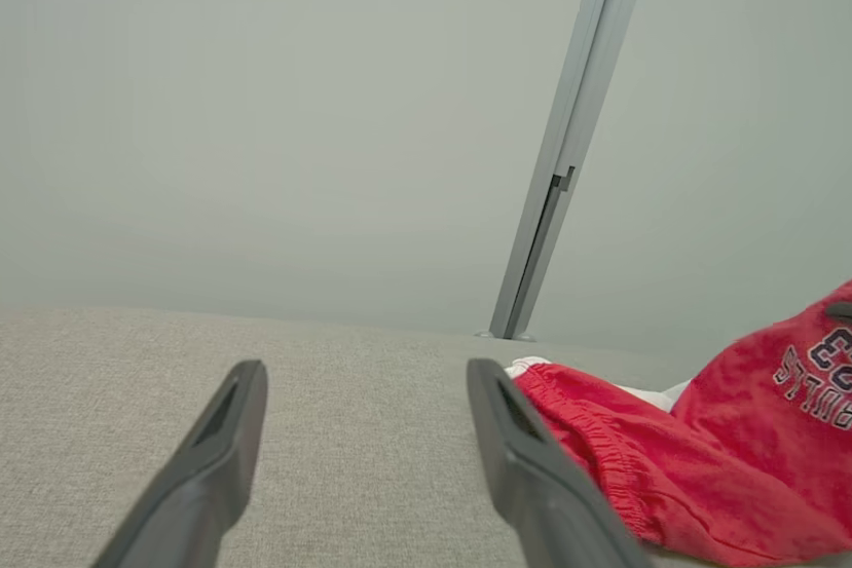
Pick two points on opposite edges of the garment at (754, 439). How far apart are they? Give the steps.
True size: about 13.8 cm
Edges: (728, 348), (789, 563)
Size in pixels = sqrt((789 - 728)^2 + (563 - 348)^2) = 223 px
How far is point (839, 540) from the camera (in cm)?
25.4
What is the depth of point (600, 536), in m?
0.065
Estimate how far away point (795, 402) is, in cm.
30.3
